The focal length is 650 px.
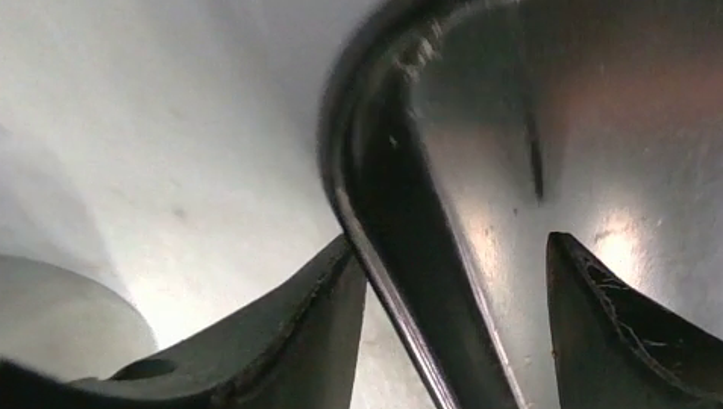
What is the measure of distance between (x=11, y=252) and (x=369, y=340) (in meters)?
0.091

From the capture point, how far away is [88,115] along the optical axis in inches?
5.75

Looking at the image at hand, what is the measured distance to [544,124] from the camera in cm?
14.0

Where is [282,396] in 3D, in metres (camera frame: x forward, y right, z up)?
(0.080, -0.009, -0.022)

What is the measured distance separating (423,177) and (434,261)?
0.026m

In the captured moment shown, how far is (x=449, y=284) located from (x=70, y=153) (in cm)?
9.3

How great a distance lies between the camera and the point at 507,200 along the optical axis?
0.154m

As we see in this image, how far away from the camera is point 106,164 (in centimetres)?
15.4

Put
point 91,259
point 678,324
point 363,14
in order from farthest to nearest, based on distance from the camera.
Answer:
1. point 91,259
2. point 363,14
3. point 678,324

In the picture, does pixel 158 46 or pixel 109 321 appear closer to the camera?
pixel 158 46

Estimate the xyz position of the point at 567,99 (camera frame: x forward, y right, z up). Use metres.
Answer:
(0.135, 0.045, 0.023)

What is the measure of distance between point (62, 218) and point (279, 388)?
105 mm

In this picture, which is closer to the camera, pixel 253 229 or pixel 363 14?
pixel 363 14

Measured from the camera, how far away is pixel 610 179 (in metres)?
0.149

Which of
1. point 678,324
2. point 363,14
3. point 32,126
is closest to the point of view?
point 678,324

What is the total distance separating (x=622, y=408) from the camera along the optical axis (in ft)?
0.251

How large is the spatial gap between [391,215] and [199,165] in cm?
4.5

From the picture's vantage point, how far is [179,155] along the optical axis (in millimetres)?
151

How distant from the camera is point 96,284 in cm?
17.6

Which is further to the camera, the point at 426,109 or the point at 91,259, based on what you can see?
the point at 91,259

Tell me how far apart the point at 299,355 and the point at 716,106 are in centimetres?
10.7

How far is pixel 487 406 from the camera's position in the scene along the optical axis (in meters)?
0.201

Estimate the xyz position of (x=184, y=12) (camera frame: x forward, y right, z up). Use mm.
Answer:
(130, -33, 37)
